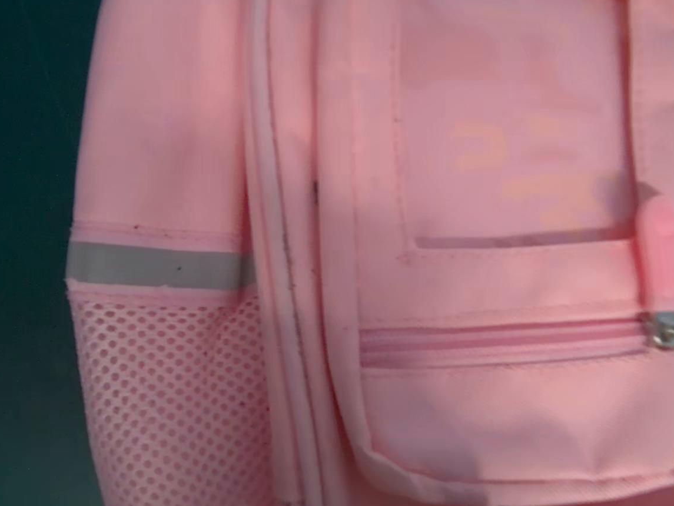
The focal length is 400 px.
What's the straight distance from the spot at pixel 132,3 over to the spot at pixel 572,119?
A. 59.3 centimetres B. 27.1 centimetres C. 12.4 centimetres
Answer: C
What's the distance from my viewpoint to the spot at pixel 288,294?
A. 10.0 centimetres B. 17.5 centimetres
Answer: A
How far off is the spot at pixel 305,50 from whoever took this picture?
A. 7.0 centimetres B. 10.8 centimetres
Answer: B
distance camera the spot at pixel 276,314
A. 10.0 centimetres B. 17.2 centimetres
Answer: A
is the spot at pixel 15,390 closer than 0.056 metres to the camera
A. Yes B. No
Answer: B
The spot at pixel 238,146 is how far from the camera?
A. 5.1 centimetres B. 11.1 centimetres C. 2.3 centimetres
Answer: B
